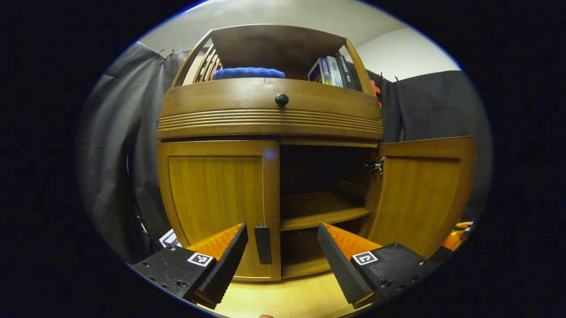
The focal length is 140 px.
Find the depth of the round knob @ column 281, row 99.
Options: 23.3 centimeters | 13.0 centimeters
23.3 centimeters
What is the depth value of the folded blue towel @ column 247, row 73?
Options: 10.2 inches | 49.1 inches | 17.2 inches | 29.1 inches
10.2 inches
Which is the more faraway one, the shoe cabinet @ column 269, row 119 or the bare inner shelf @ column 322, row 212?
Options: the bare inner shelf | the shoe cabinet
the bare inner shelf
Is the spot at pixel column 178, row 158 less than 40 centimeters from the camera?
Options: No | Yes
Yes
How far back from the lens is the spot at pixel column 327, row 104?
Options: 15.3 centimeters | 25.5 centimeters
25.5 centimeters
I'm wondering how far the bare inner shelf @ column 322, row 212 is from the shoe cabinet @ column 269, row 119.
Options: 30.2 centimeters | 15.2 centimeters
30.2 centimeters
